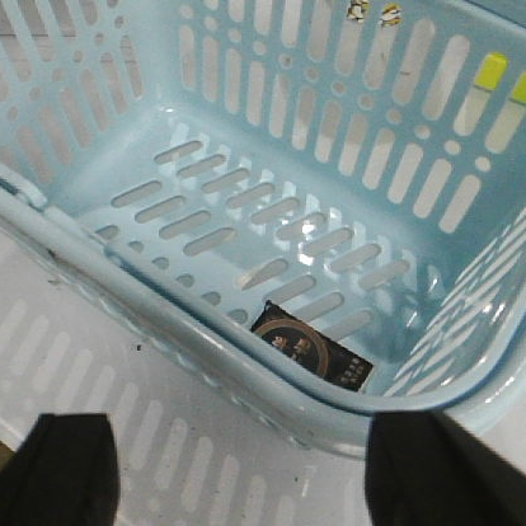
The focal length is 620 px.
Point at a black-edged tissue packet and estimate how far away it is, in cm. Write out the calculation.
Position in the image: (303, 343)
Opposite edges: (259, 317), (364, 381)
Size in the image = √((364 - 259)² + (381 - 317)²) = 123 px
Physical size ≈ 7.1 cm
Depth = focal length · physical size / size in the image = 620 · 7.1 / 123 = 35.8 cm
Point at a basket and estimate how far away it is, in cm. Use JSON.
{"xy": [381, 170], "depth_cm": 40.6}
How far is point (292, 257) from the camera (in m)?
0.426
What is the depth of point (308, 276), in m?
0.419
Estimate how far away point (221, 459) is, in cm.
37.3
